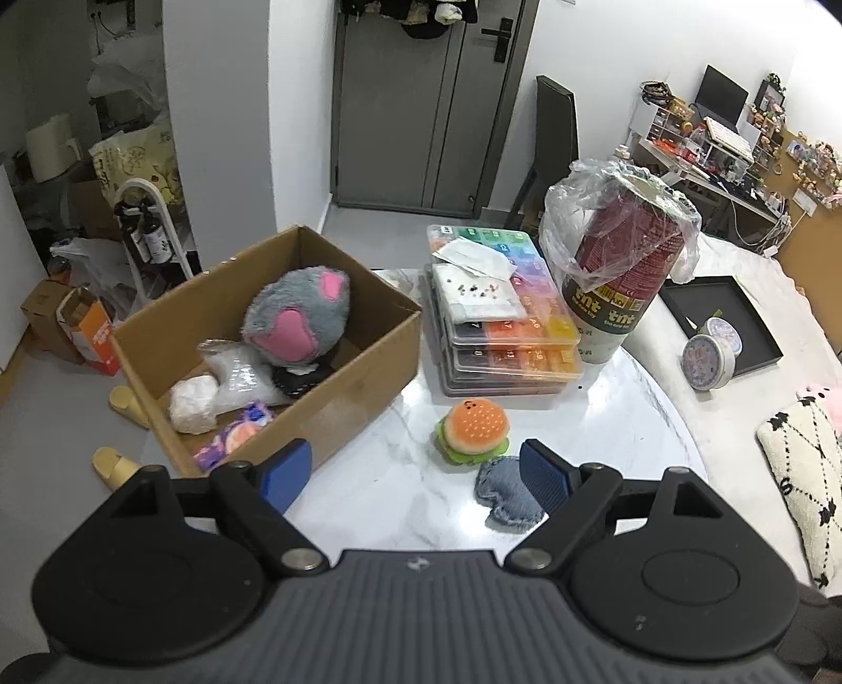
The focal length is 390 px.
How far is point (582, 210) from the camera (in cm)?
31.2
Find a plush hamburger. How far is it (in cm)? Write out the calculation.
Pixel: (472, 433)
Edge pixels: (439, 443), (507, 419)
Apparent span = sqrt((507 - 439)^2 + (443 - 419)^2) = 72 px
Actual span: about 6.0 cm
Depth = focal length * actual span / apparent span = 390 * 6.0 / 72 = 32.5 cm
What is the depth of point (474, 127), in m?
1.530
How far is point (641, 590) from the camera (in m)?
0.047
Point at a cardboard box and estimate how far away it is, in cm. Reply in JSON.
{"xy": [83, 317], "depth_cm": 86.7}
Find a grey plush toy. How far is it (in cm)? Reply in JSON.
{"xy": [296, 319], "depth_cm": 28.9}
